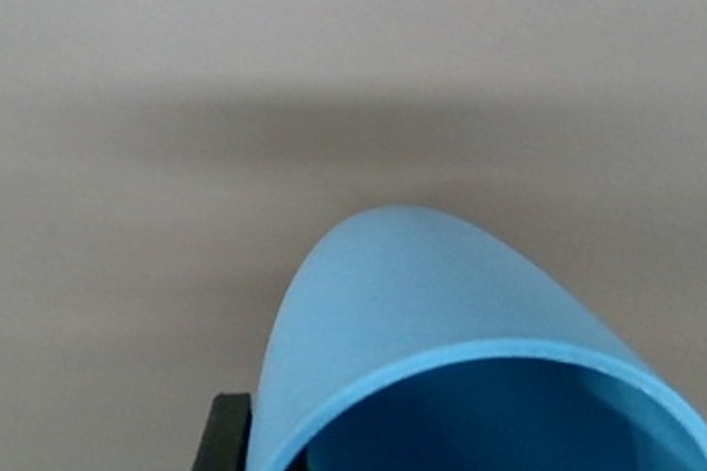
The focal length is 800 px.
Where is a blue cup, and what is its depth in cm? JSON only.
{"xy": [439, 418], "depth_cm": 20.7}
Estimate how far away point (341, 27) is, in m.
0.322
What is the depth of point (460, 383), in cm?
21.1
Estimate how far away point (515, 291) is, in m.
0.141
